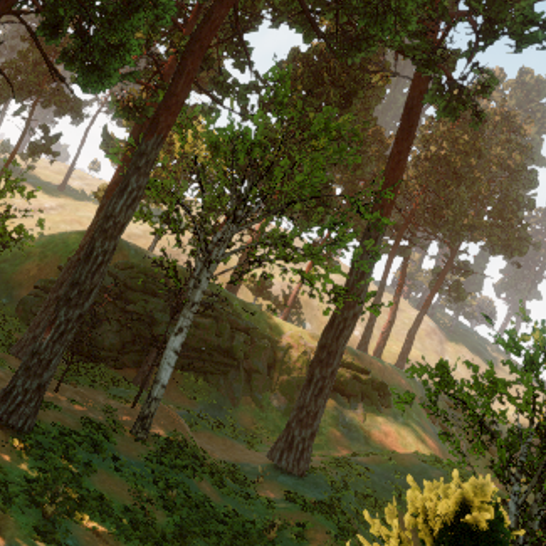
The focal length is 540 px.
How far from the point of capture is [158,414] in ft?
90.8

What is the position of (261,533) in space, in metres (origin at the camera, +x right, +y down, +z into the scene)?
(-0.64, 9.30, 21.39)

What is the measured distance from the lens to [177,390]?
3720 cm

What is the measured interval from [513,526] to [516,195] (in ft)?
182

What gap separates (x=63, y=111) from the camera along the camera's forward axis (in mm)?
47812

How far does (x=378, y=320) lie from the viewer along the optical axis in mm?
83026

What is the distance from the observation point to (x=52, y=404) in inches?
816

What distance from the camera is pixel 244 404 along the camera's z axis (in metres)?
39.6

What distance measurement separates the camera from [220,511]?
20921 millimetres

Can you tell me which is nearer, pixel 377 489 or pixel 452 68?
pixel 377 489

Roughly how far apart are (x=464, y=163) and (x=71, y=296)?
47594 millimetres

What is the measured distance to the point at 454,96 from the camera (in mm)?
26749

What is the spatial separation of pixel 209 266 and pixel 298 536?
35.2ft

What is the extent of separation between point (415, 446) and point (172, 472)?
1084 inches

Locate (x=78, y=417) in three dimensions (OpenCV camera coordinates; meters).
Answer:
(-7.71, 5.54, 21.14)

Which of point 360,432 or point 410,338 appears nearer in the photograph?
point 360,432

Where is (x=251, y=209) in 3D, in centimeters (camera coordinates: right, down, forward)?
(-108, -295, 2401)

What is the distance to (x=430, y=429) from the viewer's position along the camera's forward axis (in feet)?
158

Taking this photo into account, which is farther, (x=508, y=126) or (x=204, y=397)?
(x=508, y=126)

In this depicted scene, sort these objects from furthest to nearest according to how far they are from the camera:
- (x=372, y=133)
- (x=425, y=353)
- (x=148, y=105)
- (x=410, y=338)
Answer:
(x=425, y=353) > (x=410, y=338) > (x=372, y=133) > (x=148, y=105)

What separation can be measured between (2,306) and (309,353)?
2310cm

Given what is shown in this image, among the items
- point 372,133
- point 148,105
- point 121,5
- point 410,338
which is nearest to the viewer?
point 121,5

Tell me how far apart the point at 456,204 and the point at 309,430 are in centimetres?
3421
